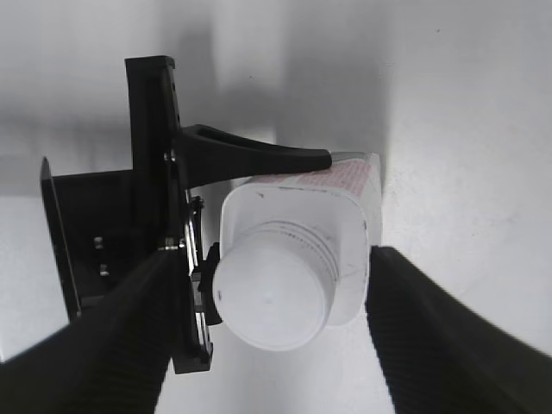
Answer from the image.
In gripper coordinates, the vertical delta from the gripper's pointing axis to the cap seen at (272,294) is 1.1 cm down.
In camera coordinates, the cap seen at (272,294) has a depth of 13.2 cm.
